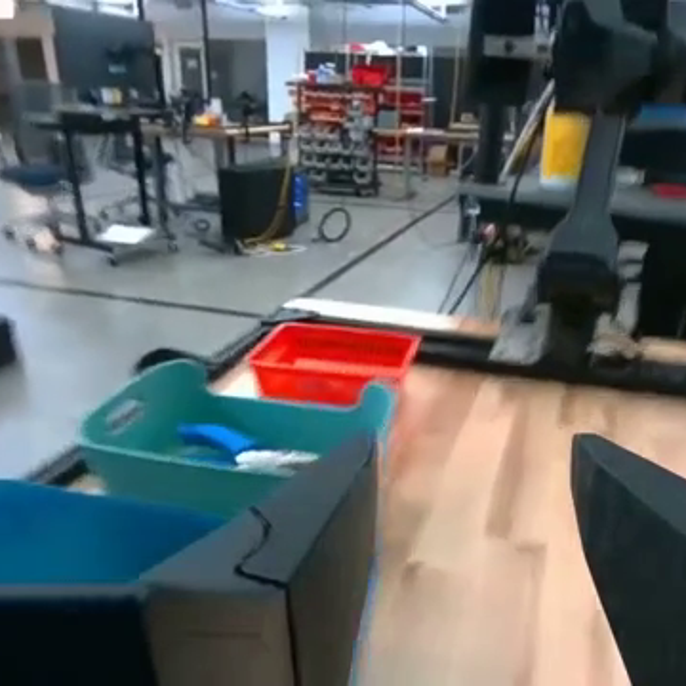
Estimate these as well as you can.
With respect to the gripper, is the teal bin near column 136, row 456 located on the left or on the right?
left
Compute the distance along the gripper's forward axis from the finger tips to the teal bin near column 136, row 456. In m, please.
0.235
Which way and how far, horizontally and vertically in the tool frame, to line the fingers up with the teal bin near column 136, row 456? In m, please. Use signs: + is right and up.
[-0.184, -0.134]
